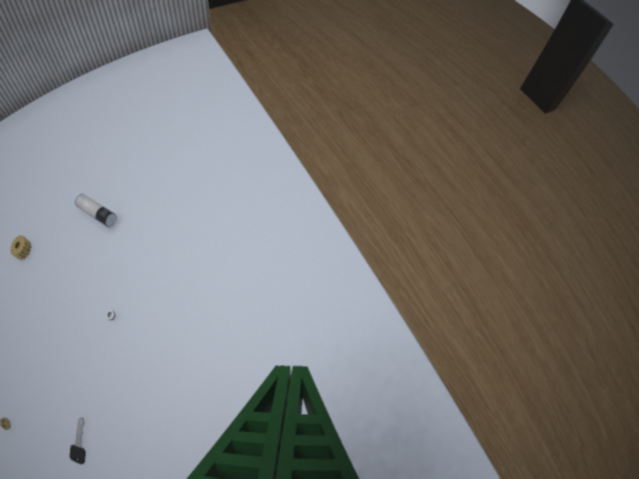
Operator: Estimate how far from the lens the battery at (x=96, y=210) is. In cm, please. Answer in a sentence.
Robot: Seen from the camera, the battery at (x=96, y=210) lies at a depth of 32.7 cm.
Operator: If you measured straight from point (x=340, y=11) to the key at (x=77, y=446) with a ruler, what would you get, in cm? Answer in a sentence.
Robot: The real-world distance between point (x=340, y=11) and the key at (x=77, y=446) is approximately 264.8 cm.
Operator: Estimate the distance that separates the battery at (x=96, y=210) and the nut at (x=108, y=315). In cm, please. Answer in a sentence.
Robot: Taking depth into account, the battery at (x=96, y=210) and the nut at (x=108, y=315) are 12.6 cm apart.
